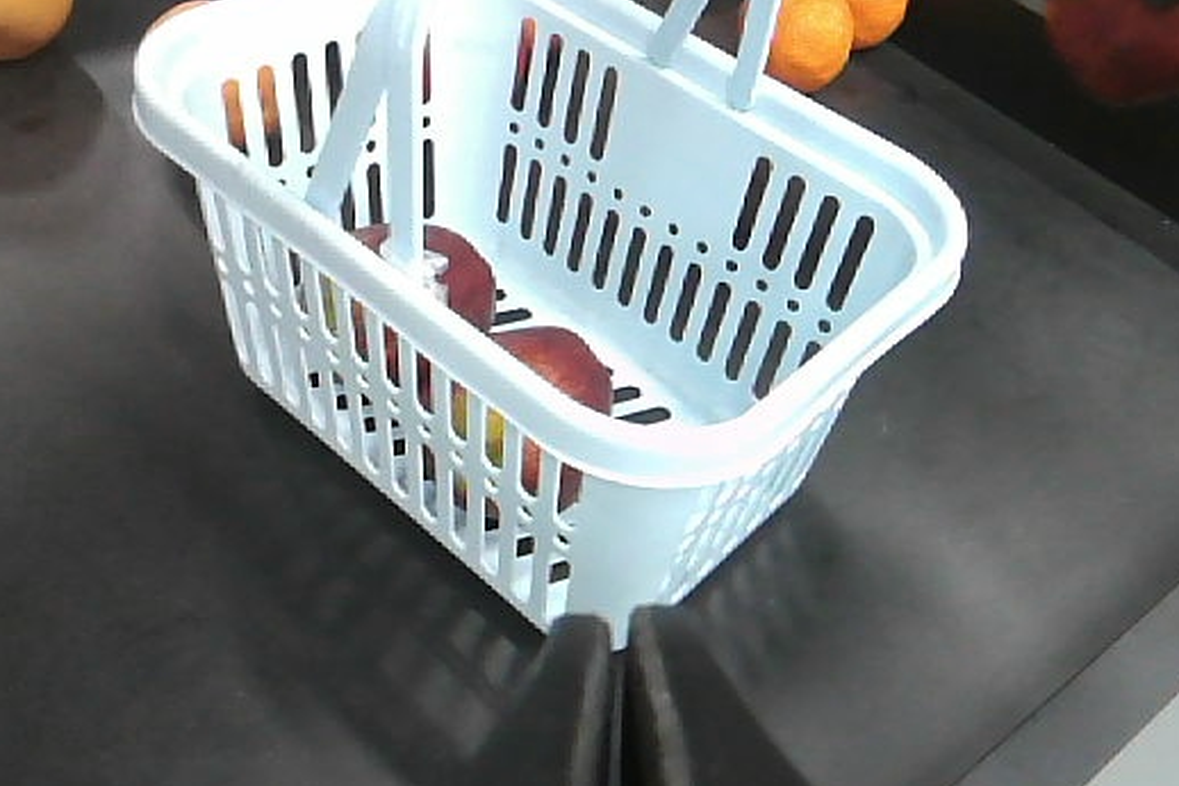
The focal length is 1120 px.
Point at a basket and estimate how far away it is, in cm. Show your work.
Location: (740, 247)
Opposite edges: (273, 396), (808, 98)
Apparent size = √((808 - 273)² + (396 - 98)²) = 612 px
Actual size ≈ 24.5 cm
Distance from the camera = focal length · actual size / apparent size = 1120 · 24.5 / 612 = 44.8 cm
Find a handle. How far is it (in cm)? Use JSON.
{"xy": [385, 67], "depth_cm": 29.6}
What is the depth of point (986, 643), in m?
0.457
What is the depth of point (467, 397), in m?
0.386
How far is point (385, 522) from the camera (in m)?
0.456
